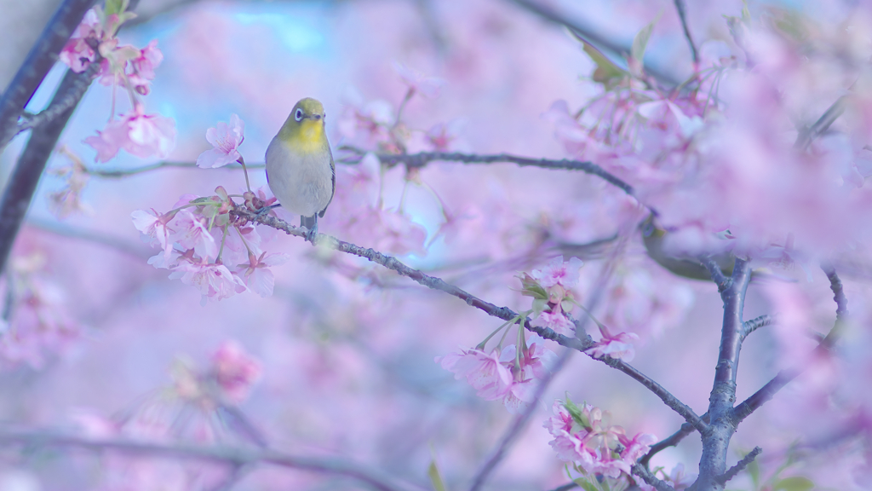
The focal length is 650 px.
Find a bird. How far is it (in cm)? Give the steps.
Location: (302, 165)
Opposite edges: (301, 99), (307, 240)
Apparent span = sqrt((307 - 301)^2 + (240 - 99)^2) = 141 px
True span ≈ 9.8 cm
Depth = focal length * true span / apparent span = 650 * 9.8 / 141 = 45.2 cm
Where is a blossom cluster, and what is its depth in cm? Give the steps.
Location: (211, 245)
Opposite edges: (133, 212), (274, 277)
Apparent span = sqrt((274 - 133)^2 + (277 - 212)^2) = 155 px
True span ≈ 7.9 cm
Depth = focal length * true span / apparent span = 650 * 7.9 / 155 = 33.1 cm
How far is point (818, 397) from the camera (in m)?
0.289
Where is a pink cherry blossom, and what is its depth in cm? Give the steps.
Location: (134, 135)
Opposite edges: (85, 142), (174, 129)
Apparent span = sqrt((174 - 85)^2 + (142 - 129)^2) = 90 px
True span ≈ 5.4 cm
Depth = focal length * true span / apparent span = 650 * 5.4 / 90 = 39.0 cm
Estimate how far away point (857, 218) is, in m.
0.234
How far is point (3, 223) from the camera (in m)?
0.448
